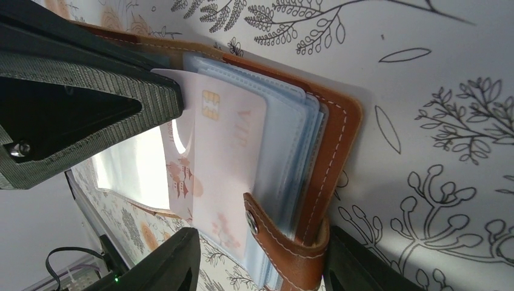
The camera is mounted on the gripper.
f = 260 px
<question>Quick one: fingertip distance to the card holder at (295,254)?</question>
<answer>1.7 centimeters</answer>
